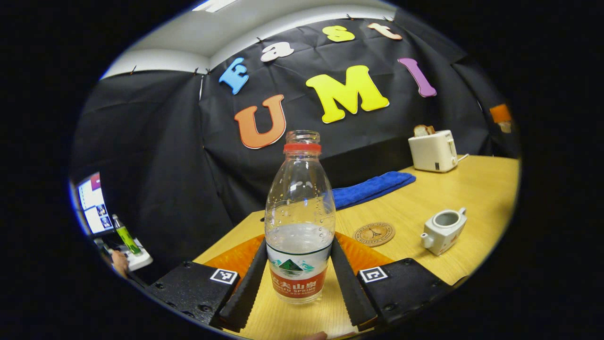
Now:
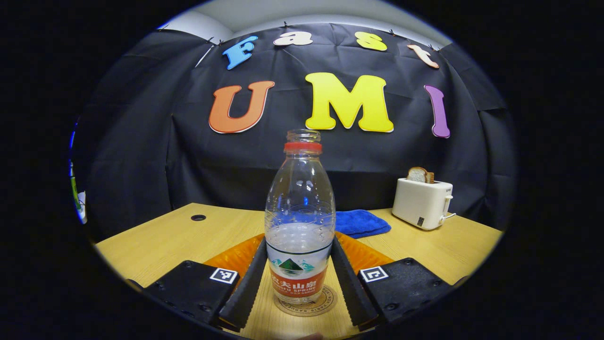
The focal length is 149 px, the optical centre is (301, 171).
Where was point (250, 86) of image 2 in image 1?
[263, 103]
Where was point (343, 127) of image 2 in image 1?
[351, 114]
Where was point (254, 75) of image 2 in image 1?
[261, 93]
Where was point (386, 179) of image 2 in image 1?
[400, 142]
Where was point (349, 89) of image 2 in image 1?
[343, 83]
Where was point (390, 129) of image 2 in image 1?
[387, 103]
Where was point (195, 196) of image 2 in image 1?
[251, 207]
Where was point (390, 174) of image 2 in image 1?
[401, 137]
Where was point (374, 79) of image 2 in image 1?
[358, 67]
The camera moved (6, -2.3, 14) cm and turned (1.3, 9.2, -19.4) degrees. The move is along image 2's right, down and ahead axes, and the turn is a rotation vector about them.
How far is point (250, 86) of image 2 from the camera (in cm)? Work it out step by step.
Same point in image 1: (263, 103)
Lens distortion: too large to triangulate
Estimated depth ≈ 52.0 cm
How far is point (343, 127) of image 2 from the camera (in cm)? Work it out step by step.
Same point in image 1: (351, 114)
Lens distortion: too large to triangulate
Estimated depth ≈ 48.4 cm
